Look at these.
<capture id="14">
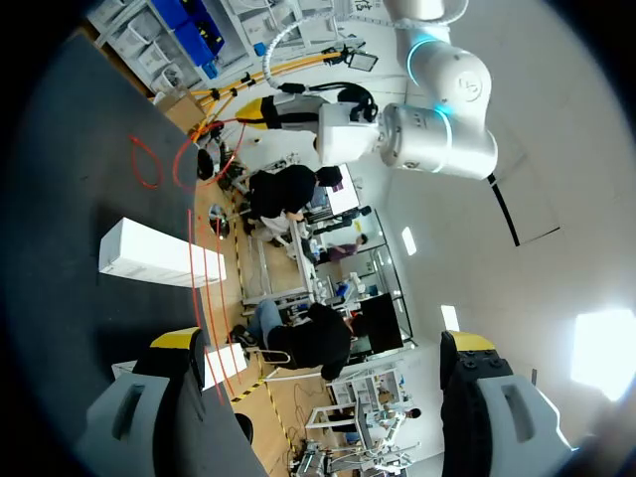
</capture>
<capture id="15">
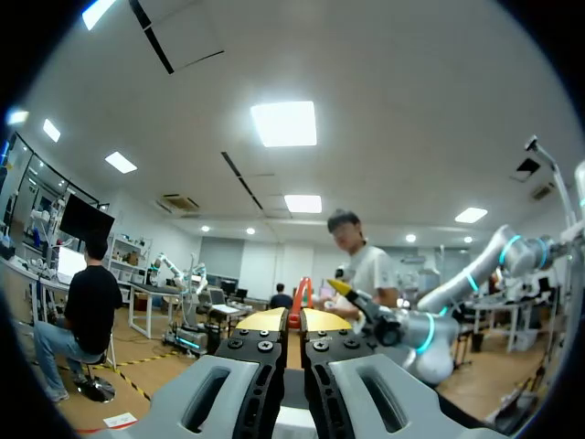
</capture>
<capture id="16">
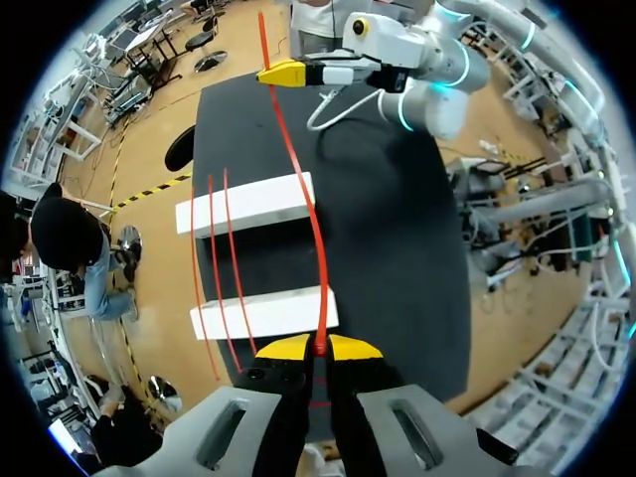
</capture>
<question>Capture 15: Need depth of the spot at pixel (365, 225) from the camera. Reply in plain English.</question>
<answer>The camera sees the spot at pixel (365, 225) at a depth of 4.01 m.</answer>
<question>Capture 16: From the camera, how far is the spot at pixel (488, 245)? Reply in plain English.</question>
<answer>Measured from the camera, the spot at pixel (488, 245) is 1.04 m away.</answer>
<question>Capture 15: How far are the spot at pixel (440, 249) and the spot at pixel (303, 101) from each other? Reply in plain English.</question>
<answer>The actual distance between the spot at pixel (440, 249) and the spot at pixel (303, 101) is close to 5.47 m.</answer>
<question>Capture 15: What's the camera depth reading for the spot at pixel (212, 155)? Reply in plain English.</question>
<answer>The spot at pixel (212, 155) appears at a camera distance of 2.29 m.</answer>
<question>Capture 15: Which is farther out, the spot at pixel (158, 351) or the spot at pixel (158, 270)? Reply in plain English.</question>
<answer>Between the spot at pixel (158, 270) and the spot at pixel (158, 351), the one that lies farther from the camera is the spot at pixel (158, 270).</answer>
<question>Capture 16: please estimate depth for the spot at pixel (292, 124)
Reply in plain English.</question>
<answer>The z-distance from the camera to the spot at pixel (292, 124) is 0.48 m.</answer>
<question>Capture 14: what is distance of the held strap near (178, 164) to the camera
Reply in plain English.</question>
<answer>Along the camera's viewing axis, the held strap near (178, 164) is 0.48 m out.</answer>
